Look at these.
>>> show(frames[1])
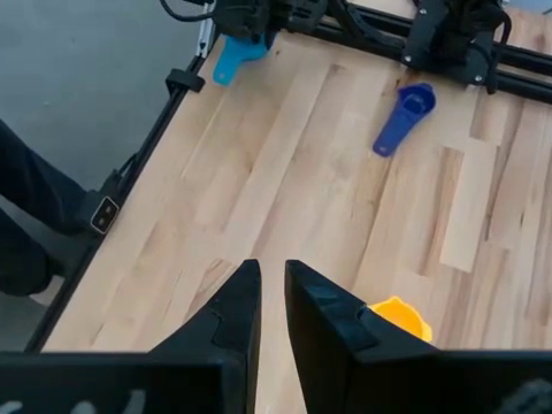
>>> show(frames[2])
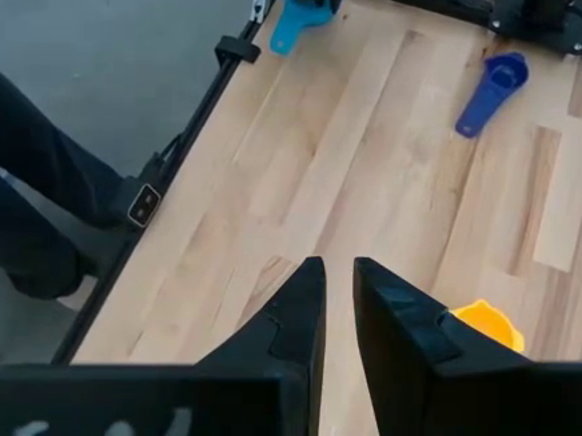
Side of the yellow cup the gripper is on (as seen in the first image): left
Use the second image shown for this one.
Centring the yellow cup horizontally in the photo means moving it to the left.
